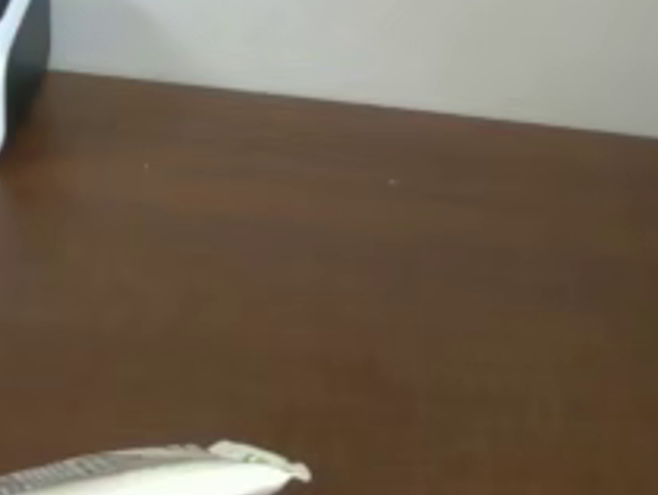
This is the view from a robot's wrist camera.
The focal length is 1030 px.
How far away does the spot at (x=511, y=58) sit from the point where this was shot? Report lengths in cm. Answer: That's 60.8cm.
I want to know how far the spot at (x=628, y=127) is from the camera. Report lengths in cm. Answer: It's 62.2cm away.
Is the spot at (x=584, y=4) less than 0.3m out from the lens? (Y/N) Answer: N
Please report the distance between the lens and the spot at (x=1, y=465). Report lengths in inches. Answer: Estimated at 13.7in.
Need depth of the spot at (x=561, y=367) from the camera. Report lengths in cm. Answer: That's 41.7cm.
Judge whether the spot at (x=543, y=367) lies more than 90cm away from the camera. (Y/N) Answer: N
